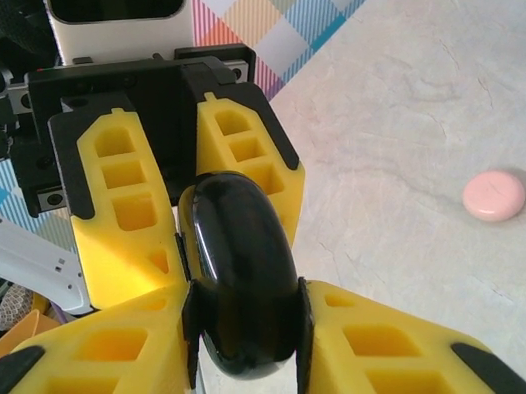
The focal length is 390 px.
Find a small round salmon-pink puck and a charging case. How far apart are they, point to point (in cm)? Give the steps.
Small round salmon-pink puck: pixel (495, 195), depth ≈ 35.0 cm
Charging case: pixel (241, 274), depth ≈ 7.9 cm
Difference in the image plane ≈ 23.1 cm
Depth difference = 35.0 − 7.9 = 27.1 cm
Distance = √(difference in the image plane² + depth difference²) = √(23.1² + 27.1²) = 35.6 cm
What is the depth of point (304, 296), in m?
0.08
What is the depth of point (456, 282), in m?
0.35
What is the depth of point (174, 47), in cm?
15.5
